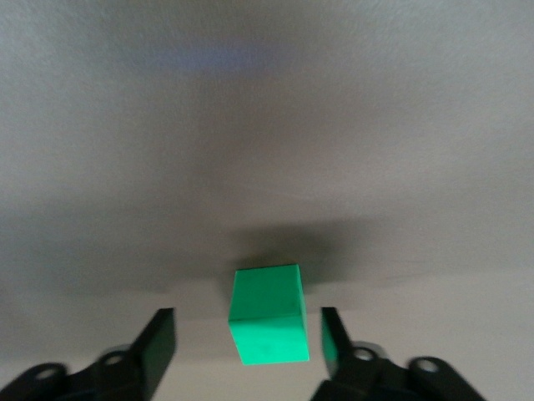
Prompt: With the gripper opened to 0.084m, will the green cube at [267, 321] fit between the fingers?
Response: yes

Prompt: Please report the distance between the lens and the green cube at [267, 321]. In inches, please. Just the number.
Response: 5.8

